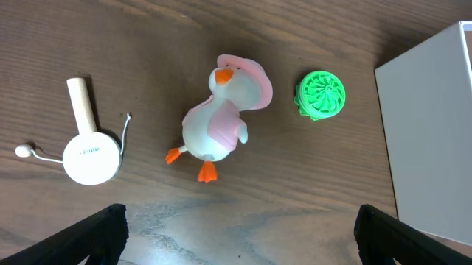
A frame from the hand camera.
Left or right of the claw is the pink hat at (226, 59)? left
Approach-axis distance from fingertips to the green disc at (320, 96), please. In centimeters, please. 17.4 centimeters
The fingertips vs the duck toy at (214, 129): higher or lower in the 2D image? lower
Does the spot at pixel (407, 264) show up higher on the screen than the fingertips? no
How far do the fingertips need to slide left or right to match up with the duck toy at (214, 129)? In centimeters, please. 2.0 centimeters to the left
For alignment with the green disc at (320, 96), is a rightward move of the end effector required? yes
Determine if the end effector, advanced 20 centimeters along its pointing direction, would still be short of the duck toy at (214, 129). no
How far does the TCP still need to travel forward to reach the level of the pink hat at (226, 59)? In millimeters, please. 162 millimeters
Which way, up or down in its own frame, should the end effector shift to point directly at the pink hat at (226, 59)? up
